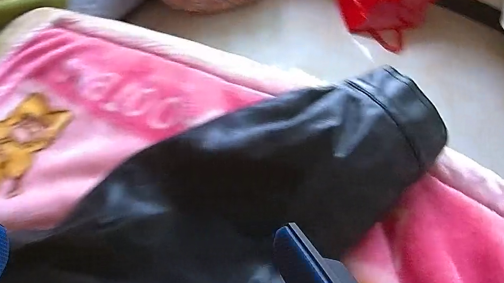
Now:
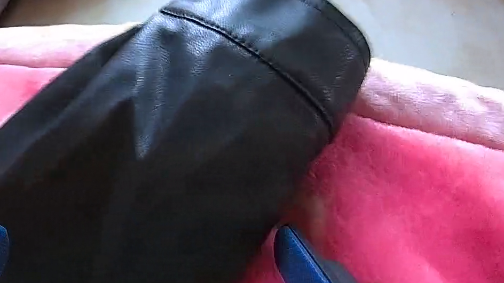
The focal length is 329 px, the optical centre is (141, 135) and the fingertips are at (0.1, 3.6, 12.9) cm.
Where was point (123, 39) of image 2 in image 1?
[324, 90]
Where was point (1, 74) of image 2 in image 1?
[196, 76]
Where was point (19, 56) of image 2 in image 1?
[211, 68]
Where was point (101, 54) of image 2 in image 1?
[308, 95]
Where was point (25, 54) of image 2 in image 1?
[218, 68]
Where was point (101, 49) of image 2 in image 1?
[308, 92]
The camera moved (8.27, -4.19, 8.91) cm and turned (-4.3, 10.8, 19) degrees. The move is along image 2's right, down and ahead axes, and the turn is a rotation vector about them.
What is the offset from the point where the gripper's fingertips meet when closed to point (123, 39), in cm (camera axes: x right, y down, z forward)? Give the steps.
Match in image 1: (324, 90)
Lens distortion: too large to triangulate
Estimated depth ≈ 13.9 cm
Right of the camera = (x − centre x) × depth / focal length = (123 − 141) × 13.9 / 329 = -0.8 cm
Down from the camera = (y − centre y) × depth / focal length = (39 − 135) × 13.9 / 329 = -4.1 cm
From the fingertips = (right, down, depth) − fingertips = (-0.8, -4.1, 13.9) − (0.1, 3.6, 12.9) = (-0.9, -7.7, 1.0) cm
Between the fingers? no
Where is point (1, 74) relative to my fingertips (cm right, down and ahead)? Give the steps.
Match in image 1: (196, 76)
Lens distortion: too large to triangulate
Estimated depth ≈ 24.3 cm
Right of the camera ≈ -11.1 cm
Down from the camera ≈ -4.8 cm
From the fingertips = (right, down, depth) − fingertips = (-11.1, -4.8, 24.3) − (0.1, 3.6, 12.9) = (-11.2, -8.4, 11.4) cm
Between the fingers? no
